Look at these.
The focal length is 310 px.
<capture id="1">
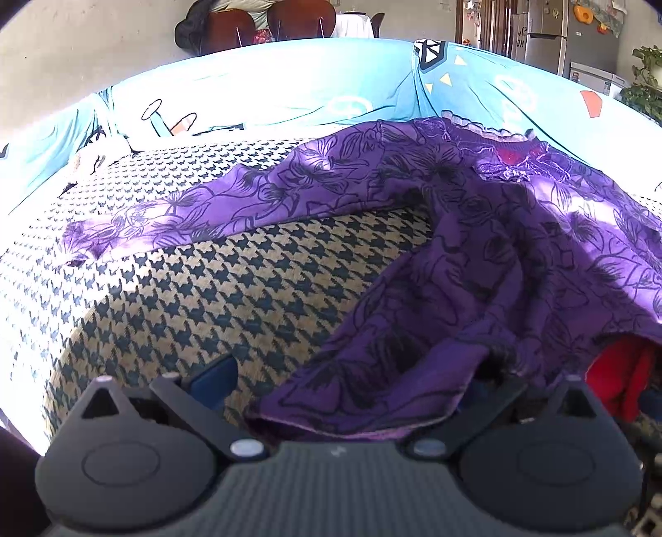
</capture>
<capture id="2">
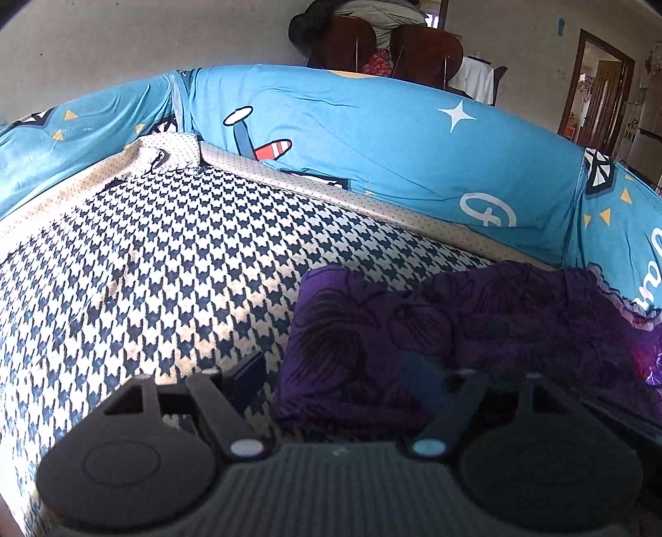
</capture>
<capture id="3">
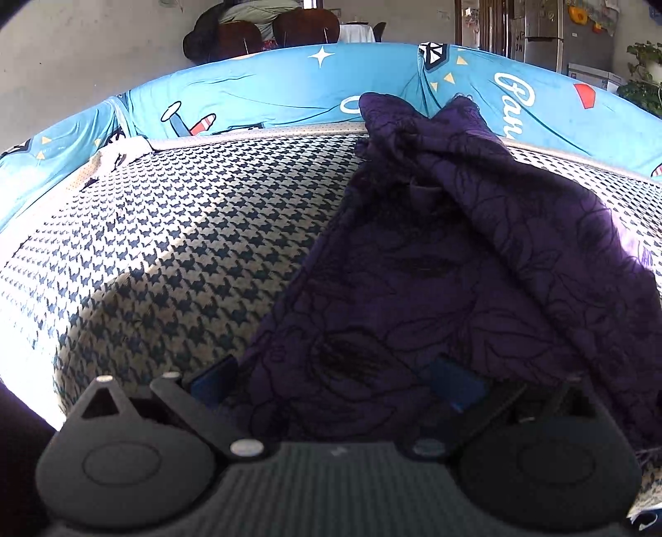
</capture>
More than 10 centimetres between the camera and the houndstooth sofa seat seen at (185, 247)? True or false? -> True.
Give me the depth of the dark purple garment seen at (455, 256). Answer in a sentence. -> The estimated depth of the dark purple garment seen at (455, 256) from the camera is 21.6 centimetres.
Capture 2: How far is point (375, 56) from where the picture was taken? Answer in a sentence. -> The depth of point (375, 56) is 122.9 centimetres.
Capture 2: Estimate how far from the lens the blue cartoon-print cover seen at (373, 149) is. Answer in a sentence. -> The blue cartoon-print cover seen at (373, 149) is at a depth of 38.5 centimetres.
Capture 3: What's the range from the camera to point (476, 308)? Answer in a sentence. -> The distance between the camera and point (476, 308) comes out to 17.7 centimetres.
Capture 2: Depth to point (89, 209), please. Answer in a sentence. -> Seen from the camera, point (89, 209) lies at a depth of 32.1 centimetres.
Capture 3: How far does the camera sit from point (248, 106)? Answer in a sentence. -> The distance between the lens and point (248, 106) is 51.3 centimetres.
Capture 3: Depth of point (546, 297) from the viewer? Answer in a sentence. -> Point (546, 297) sits 17.0 centimetres from the camera.
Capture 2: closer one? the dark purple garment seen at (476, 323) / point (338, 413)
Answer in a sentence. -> Comparing the dark purple garment seen at (476, 323) with point (338, 413), the nearer to the camera is point (338, 413).
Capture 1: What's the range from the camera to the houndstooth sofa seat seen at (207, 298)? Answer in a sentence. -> Looking through the camera, the houndstooth sofa seat seen at (207, 298) is about 22.7 centimetres away.
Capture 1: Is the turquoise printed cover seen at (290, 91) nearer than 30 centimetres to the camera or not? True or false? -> False.
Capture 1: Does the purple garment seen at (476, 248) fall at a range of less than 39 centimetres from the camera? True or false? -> True.
